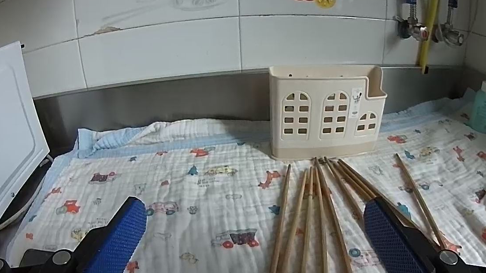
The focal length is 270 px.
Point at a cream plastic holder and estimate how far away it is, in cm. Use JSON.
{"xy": [326, 109], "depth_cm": 40.6}
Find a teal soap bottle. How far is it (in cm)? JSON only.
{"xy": [485, 105], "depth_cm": 46.8}
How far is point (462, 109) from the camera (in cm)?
58.1
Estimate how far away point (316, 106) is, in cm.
40.3
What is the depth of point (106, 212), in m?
0.327
